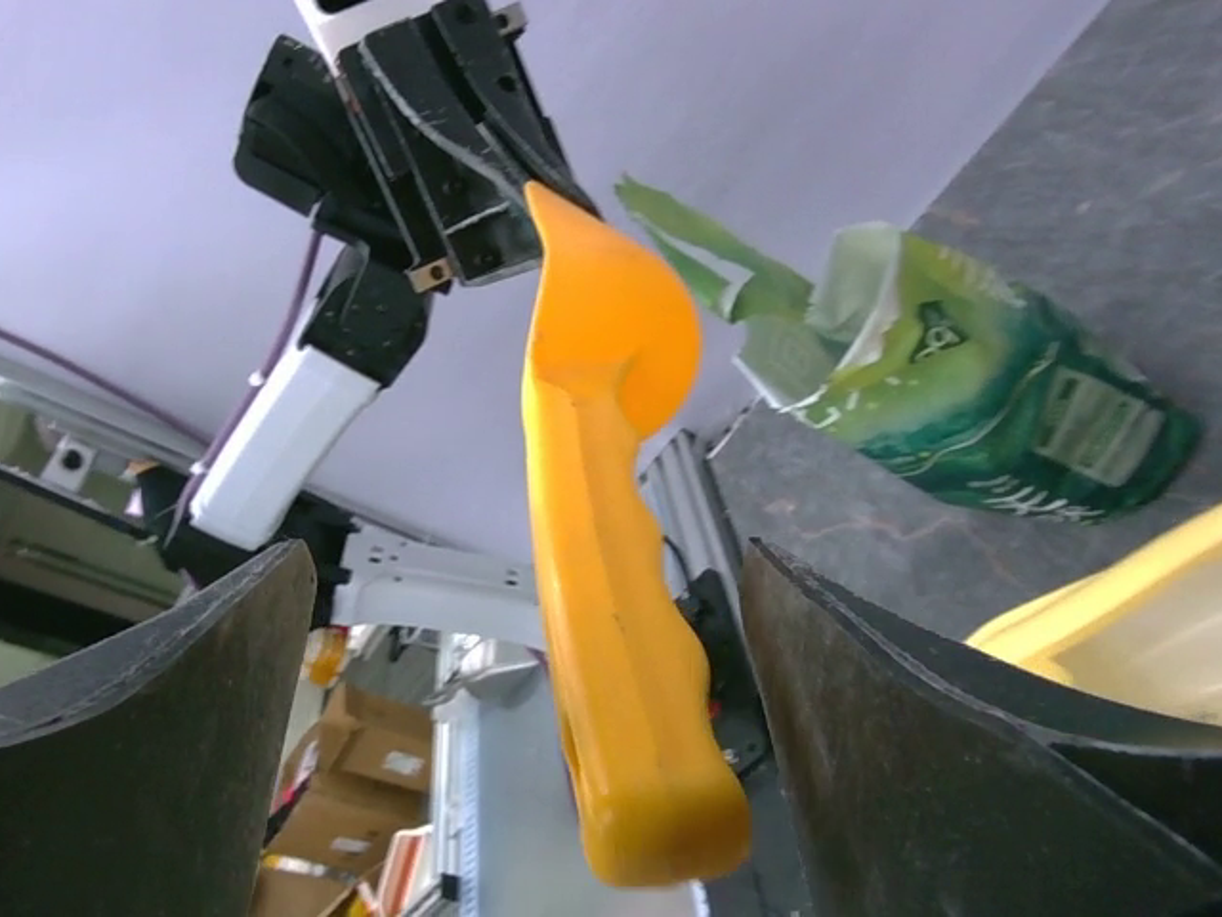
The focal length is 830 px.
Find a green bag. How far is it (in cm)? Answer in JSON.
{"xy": [917, 358], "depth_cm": 38.8}
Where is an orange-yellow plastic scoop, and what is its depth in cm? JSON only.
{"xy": [613, 342], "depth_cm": 19.4}
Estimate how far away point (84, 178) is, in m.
0.74
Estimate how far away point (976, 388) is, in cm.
40.4
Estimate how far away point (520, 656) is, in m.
1.03
